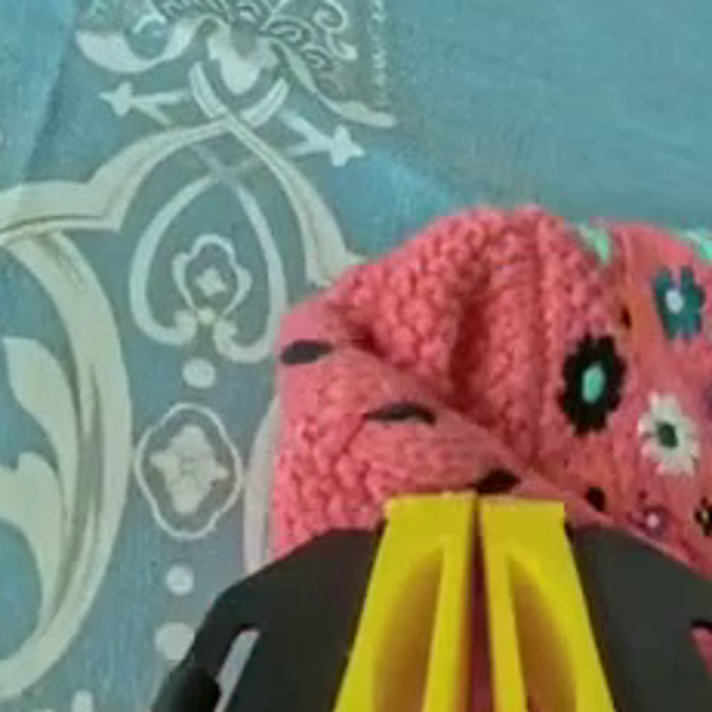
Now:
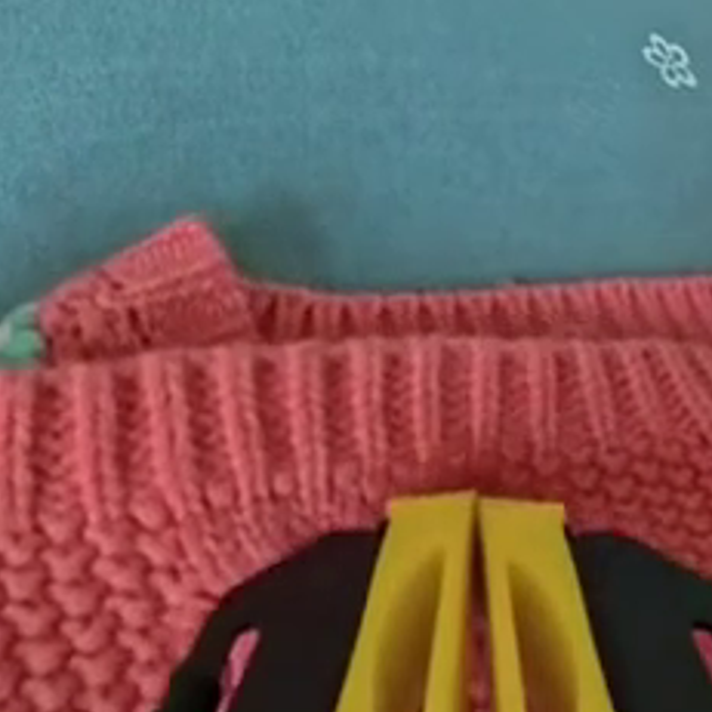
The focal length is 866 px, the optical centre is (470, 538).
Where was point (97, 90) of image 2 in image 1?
[694, 143]
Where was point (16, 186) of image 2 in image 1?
[656, 173]
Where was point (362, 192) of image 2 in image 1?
out of view
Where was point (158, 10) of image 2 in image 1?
out of view
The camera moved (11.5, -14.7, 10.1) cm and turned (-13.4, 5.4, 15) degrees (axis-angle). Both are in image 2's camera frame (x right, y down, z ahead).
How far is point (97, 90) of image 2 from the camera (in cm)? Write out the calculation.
Same point in image 1: (694, 143)
Lens distortion: too large to triangulate
Estimated depth ≈ 21.3 cm
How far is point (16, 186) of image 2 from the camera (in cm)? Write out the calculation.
Same point in image 1: (656, 173)
Lens distortion: too large to triangulate
Estimated depth ≈ 19.9 cm
